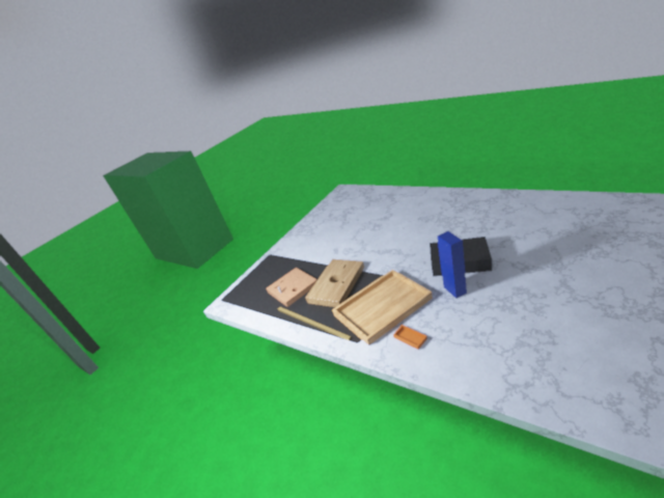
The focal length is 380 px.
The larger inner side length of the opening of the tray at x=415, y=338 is 6.4cm.
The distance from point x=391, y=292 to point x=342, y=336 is 19.3cm.
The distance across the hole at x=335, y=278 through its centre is 3.7cm.
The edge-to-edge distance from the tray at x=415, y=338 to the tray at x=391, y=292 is 1.7cm.
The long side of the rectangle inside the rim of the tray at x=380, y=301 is 20.5cm.
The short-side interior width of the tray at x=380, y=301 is 14.0cm.
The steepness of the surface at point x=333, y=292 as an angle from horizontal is 0°.
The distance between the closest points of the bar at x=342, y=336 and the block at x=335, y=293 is 5.3cm.
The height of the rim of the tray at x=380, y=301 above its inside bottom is 1.6cm.
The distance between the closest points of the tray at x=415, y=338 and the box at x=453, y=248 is 14.8cm.
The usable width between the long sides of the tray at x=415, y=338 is 3.1cm.
